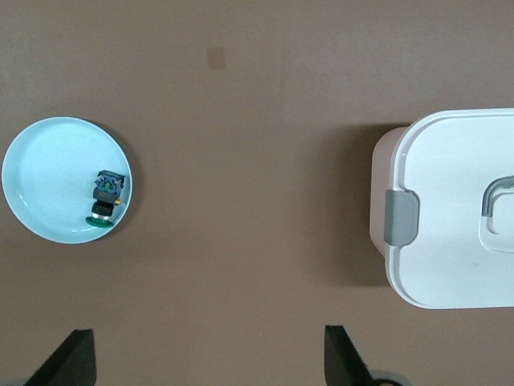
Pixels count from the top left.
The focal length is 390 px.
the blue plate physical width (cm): 18.7
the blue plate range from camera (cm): 57.1
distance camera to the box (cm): 44.9
